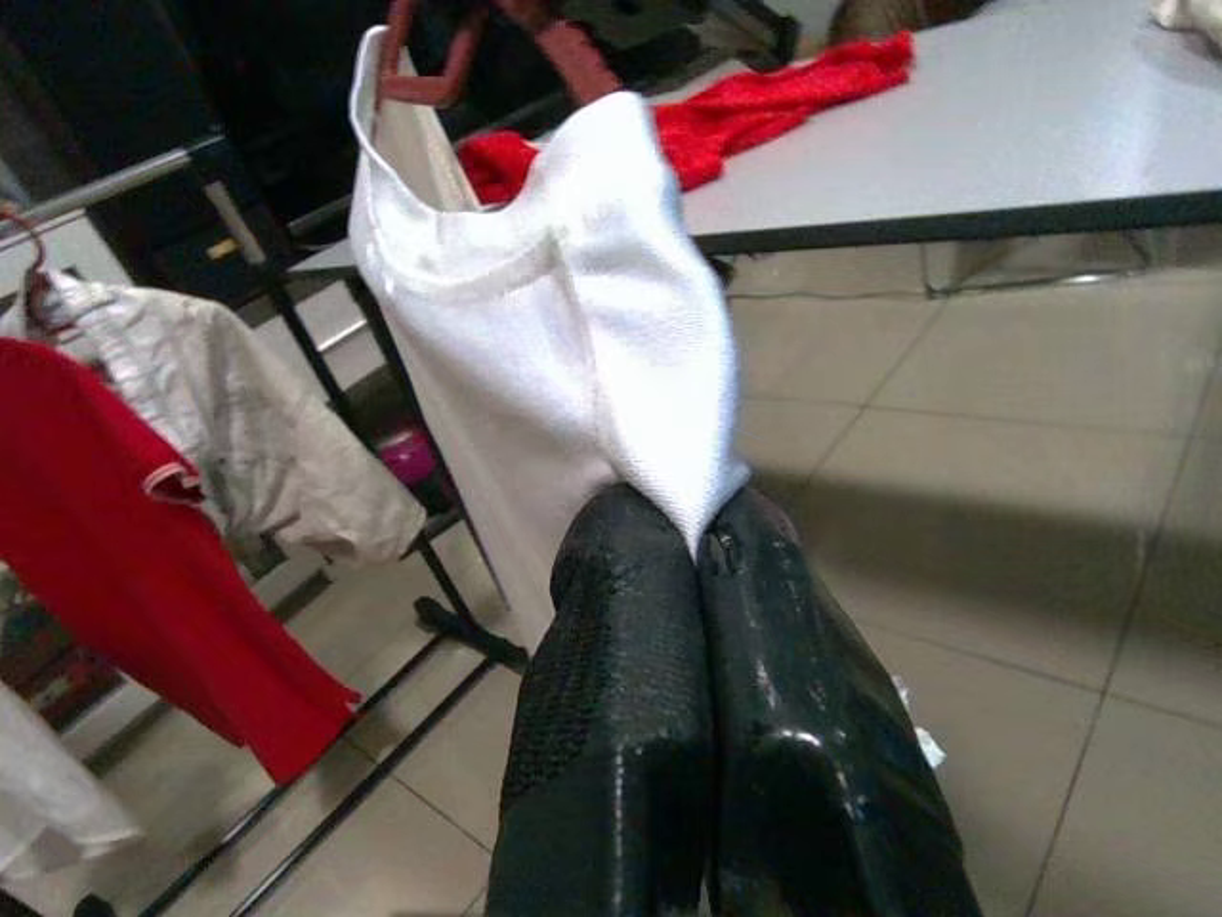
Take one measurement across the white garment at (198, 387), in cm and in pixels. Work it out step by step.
Physical size ≈ 45.3 cm
Edge pixels: (103, 285), (360, 560)
Size in the image = √((360 - 103)² + (560 - 285)²) = 376 px
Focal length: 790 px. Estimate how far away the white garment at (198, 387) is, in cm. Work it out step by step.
Distance from the camera = focal length × physical size / size in the image = 790 × 45.3 / 376 = 95.2 cm
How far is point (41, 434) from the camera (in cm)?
85.4
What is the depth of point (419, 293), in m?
0.122
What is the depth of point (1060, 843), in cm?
85.1
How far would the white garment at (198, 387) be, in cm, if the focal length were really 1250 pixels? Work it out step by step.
Distance from the camera = focal length × physical size / size in the image = 1250 × 45.3 / 376 = 150.6 cm
